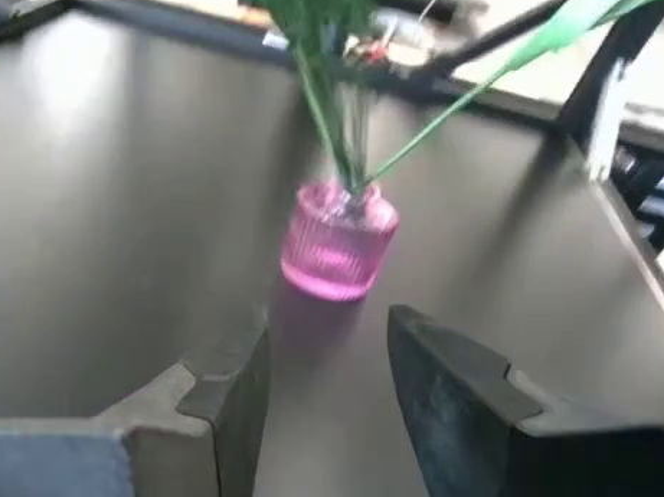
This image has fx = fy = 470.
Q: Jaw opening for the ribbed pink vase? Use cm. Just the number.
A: 6.3
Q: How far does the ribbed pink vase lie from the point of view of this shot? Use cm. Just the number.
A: 28.7
